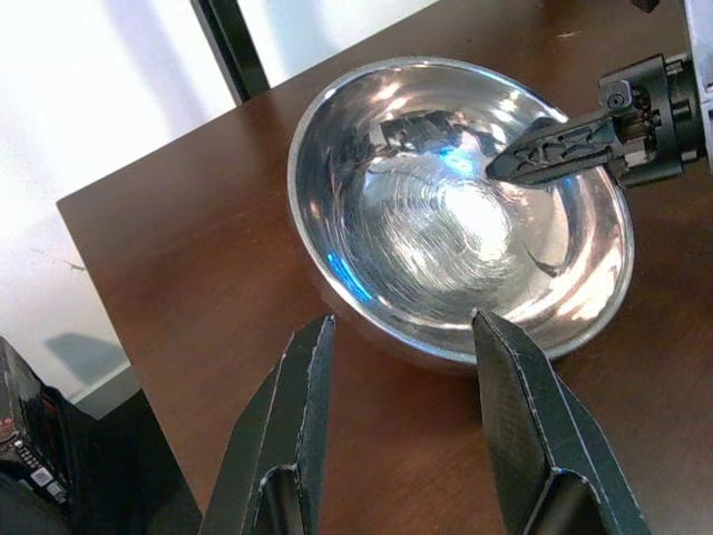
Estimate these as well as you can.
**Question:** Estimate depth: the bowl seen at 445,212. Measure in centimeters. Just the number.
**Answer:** 25.6

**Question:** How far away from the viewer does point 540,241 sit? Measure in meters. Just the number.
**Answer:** 0.250

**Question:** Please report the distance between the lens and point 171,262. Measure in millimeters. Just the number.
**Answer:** 374

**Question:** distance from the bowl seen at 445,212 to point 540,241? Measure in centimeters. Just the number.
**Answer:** 5.5

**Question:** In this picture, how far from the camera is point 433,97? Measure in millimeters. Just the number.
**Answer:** 254

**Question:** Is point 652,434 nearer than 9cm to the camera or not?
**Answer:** no

